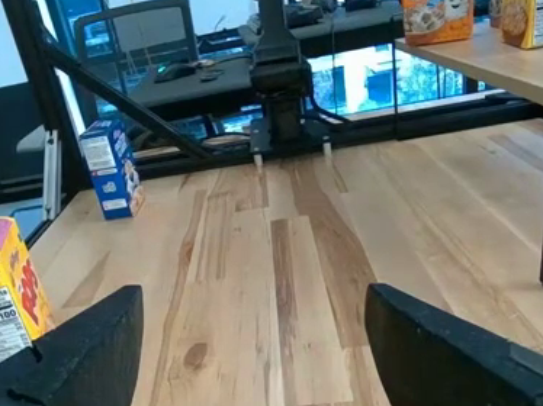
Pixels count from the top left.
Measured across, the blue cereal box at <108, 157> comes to 0.065 m.
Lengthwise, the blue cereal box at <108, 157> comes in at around 0.134 m.
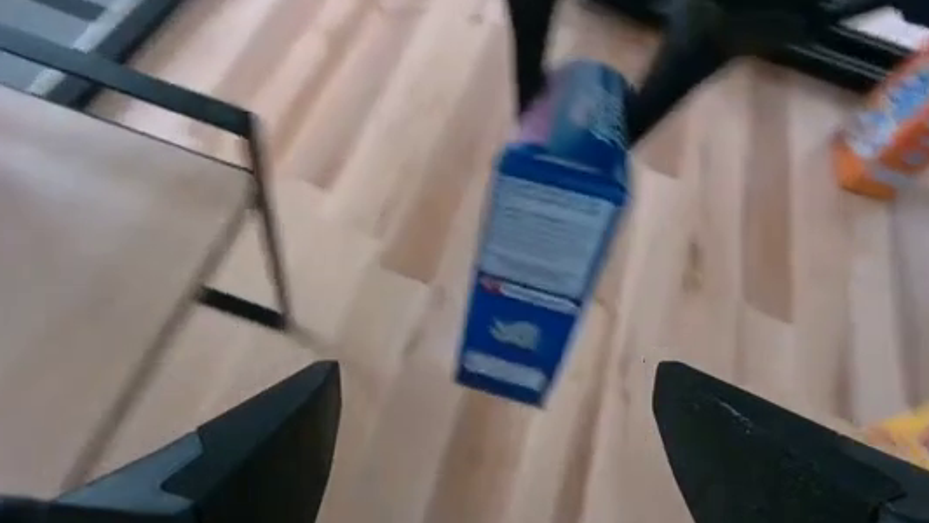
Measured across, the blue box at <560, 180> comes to 0.040 m.
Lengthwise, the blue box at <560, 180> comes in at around 0.141 m.
